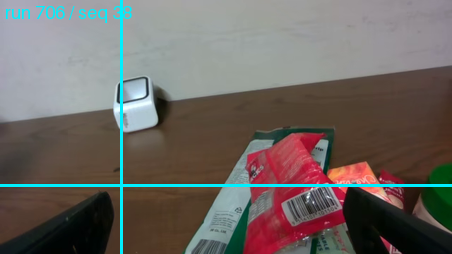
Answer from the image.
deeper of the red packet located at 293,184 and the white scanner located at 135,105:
white scanner
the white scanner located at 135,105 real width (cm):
9
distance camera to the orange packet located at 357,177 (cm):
26
